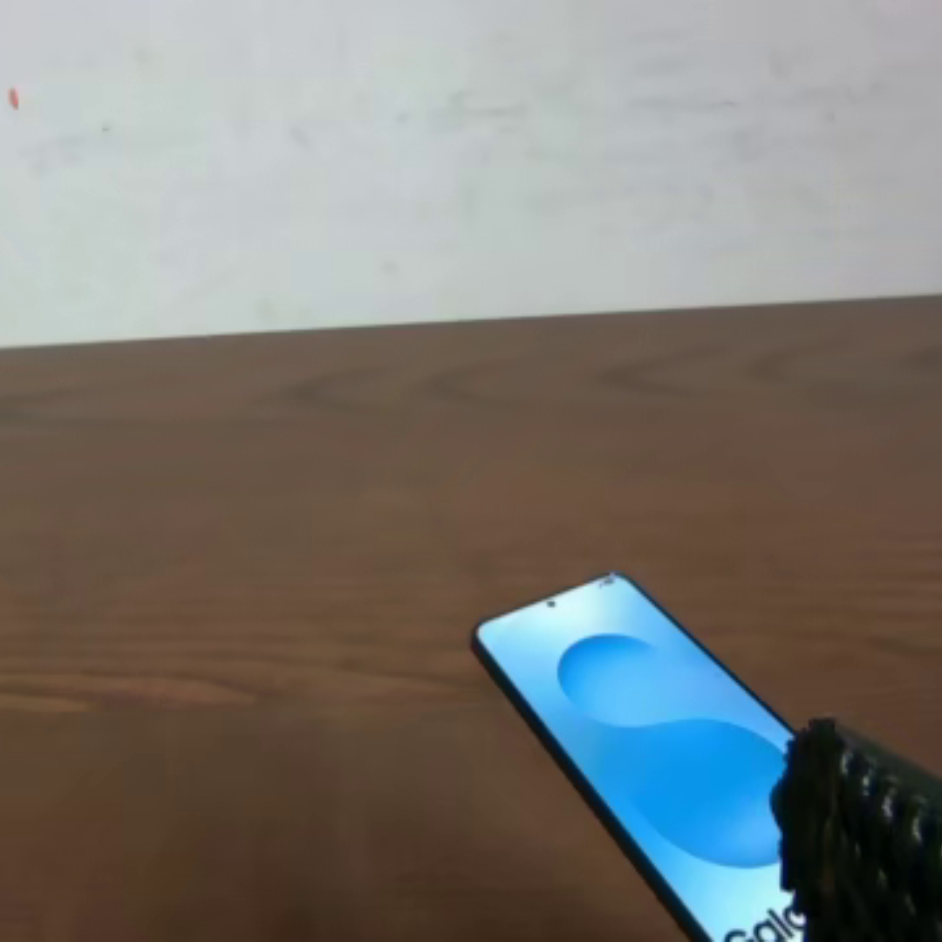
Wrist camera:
How much left-right adjustment before the fingers are lined up with the phone located at (x=663, y=736)? No need to be exact.
Answer:
right by 10 cm
gripper pushed 30 cm where it points... still short of the phone located at (x=663, y=736)?
Answer:
no
